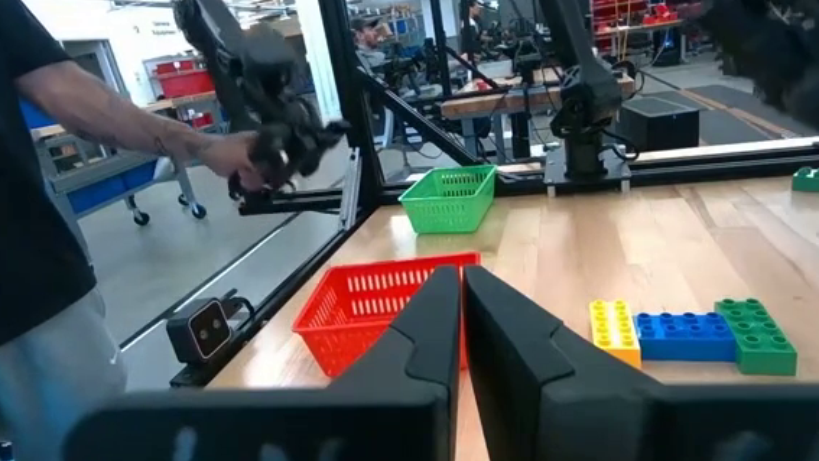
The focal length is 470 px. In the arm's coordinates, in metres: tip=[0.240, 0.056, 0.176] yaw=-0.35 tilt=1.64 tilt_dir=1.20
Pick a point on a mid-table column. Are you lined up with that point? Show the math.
Mid-table column: pixel (696, 334)
Spot straight below the gripper: below the image
Offset right in the image ≈ 0.166 m
Offset up in the image ≈ 0.198 m
Image right, in the arm's axes = (cos(yaw), sin(yaw)) = (cos(-0.35), sin(-0.35)) = (0.939, -0.343)
Image up, in the arm's axes = (-sin(yaw), cos(yaw)) = (0.343, 0.939)
Move = offset right × image right + offset up × image up = 0.166 × (0.939, -0.343) + 0.198 × (0.343, 0.939) = (0.224, 0.129) m
Goal = tip + move = (0.240, 0.056) + (0.224, 0.129) = (0.464, 0.185) m
Length of the move = √(0.224² + 0.129²) = 0.258 m
Lined up (within 0.02 m)? 0.258 ≥ 0.02, so no
